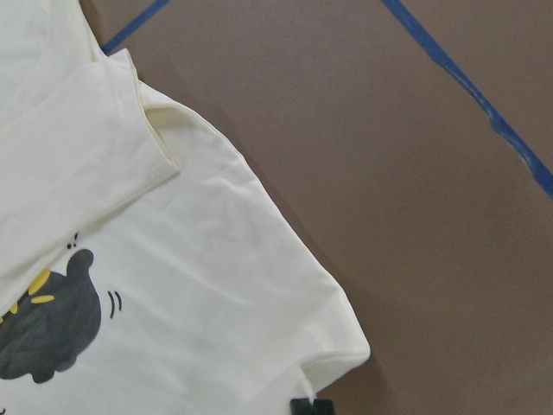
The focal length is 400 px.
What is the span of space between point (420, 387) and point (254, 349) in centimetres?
11.5

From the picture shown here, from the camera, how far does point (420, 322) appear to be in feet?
0.884

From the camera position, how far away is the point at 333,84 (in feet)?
0.997

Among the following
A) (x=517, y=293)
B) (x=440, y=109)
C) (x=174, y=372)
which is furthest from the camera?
(x=174, y=372)

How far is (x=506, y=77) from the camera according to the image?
0.897ft

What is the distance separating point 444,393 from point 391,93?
20.9cm

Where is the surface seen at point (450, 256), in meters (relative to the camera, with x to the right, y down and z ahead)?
(0.117, 0.034, 0.270)

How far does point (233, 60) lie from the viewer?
0.327 metres

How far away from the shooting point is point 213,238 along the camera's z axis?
1.018ft

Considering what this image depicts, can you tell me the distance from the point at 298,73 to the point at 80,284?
24.9cm

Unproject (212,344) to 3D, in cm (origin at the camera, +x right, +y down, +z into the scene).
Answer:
(-4.8, 10.4, 29.9)

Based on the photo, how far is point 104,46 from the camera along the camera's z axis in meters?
0.361

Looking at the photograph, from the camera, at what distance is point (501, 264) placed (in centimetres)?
26.2

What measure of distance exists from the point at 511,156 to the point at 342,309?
153mm

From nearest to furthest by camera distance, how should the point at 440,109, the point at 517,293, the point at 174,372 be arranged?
the point at 517,293 → the point at 440,109 → the point at 174,372

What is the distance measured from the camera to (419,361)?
267 millimetres

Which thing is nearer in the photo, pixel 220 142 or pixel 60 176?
pixel 220 142

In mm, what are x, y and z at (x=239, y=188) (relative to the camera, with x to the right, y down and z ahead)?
(-30, -14, 312)

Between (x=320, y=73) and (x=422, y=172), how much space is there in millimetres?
108

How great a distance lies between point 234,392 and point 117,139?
8.82 inches

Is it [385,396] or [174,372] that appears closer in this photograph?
[385,396]

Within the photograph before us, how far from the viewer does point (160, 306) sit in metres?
0.315

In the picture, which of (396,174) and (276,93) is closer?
(396,174)
